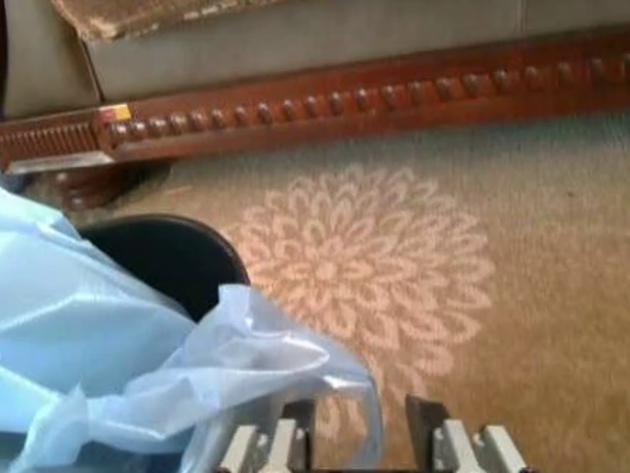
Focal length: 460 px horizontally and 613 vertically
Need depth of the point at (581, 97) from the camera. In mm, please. 613 millimetres
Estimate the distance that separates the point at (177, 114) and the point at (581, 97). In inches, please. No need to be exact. 24 inches
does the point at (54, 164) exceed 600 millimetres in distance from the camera yes
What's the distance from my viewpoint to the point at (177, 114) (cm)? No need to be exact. 78 centimetres
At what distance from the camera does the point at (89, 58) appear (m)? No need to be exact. 0.78 metres
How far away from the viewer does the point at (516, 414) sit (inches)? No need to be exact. 17 inches
